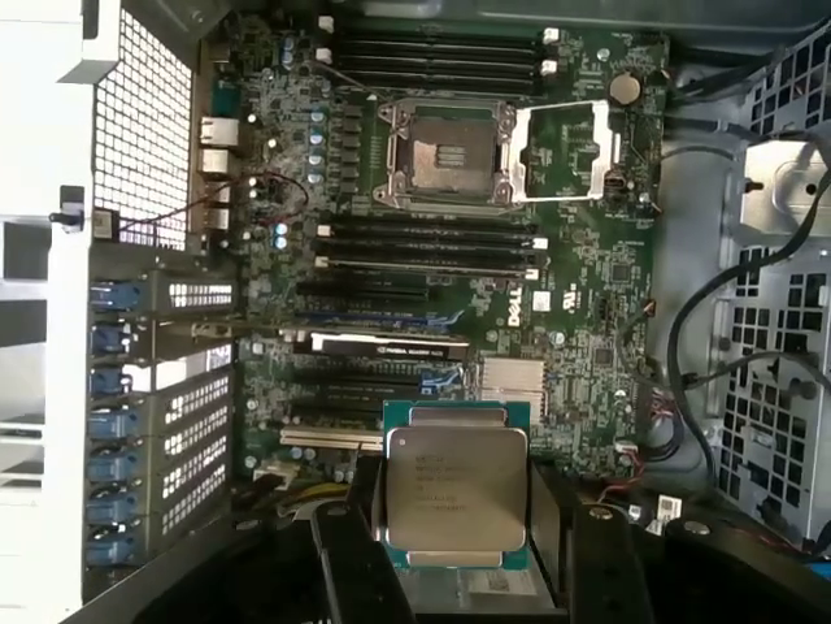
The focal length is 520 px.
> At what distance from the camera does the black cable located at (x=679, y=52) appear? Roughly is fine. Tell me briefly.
Somewhere near 362 millimetres.
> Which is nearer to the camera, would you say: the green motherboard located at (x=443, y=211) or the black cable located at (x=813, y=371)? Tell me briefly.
The black cable, it seems.
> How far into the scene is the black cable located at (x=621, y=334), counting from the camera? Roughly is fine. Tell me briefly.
About 357 millimetres.
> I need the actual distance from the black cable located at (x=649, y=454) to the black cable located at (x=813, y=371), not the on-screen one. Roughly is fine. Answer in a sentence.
My estimate is 120 millimetres.
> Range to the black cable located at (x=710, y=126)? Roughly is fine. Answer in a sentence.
The camera is 365 millimetres from the black cable located at (x=710, y=126).
